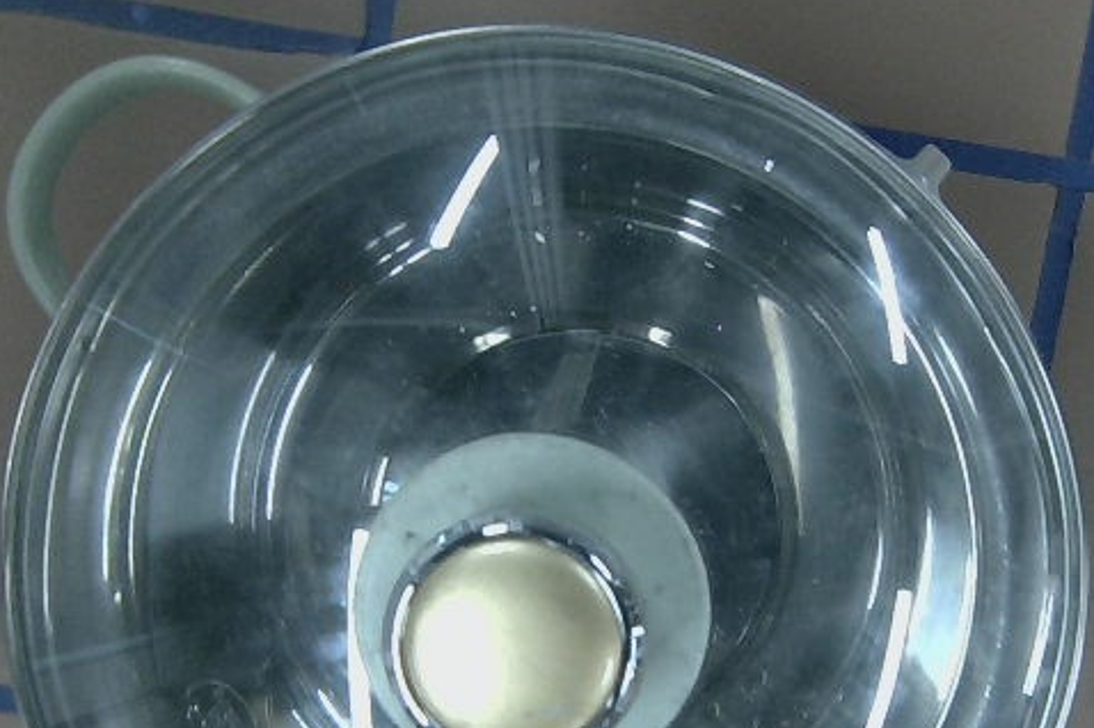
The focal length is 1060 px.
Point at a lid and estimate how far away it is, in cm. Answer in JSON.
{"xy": [543, 491], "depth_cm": 19.5}
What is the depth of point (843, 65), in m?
0.352
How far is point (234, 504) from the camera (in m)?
0.276
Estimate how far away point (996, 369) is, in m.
0.239
